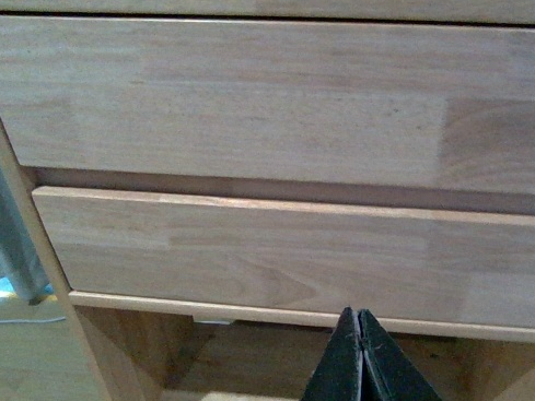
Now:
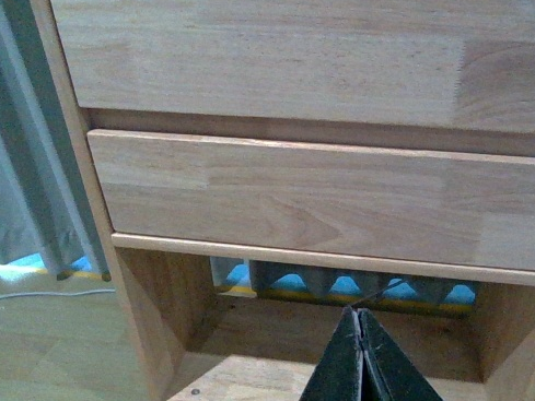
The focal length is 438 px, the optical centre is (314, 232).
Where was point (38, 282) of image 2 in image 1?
[9, 308]
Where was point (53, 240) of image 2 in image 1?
[22, 266]
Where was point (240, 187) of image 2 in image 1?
[205, 247]
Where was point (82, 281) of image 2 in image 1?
[54, 306]
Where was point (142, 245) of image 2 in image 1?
[103, 303]
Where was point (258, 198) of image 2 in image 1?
[226, 258]
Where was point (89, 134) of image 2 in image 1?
[33, 194]
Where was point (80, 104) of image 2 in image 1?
[20, 162]
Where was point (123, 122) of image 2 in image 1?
[71, 179]
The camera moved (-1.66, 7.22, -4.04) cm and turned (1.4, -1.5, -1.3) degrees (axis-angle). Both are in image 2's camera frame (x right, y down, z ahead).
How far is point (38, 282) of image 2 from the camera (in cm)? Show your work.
In image 1: (9, 308)
Lens distortion: small
Corrected for the turn = (9, 308) rotated by (-1.4, 1.5, 1.3) degrees = (23, 311)
Shift in y = 311 - 282 = 29 px
Pixels from centre = 311 - 232 = 79 px
Depth = (focal length * move down - pixels from centre * move ahead) / shift = (438 * 7.22 - 79 * (-4.04)) / 29 = (3162.36 - (-319.16)) / 29 = 3481.52 / 29 = 120.1 cm
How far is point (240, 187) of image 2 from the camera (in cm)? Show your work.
In image 1: (205, 247)
Lens distortion: small
Corrected for the turn = (205, 247) rotated by (-1.4, 1.5, 1.3) degrees = (217, 255)
Shift in y = 255 - 187 = 68 px
Pixels from centre = 255 - 232 = 23 px
Depth = (focal length * move down - pixels from centre * move ahead) / shift = (438 * 7.22 - 23 * (-4.04)) / 68 = (3162.36 - (-92.92)) / 68 = 3255.28 / 68 = 47.9 cm
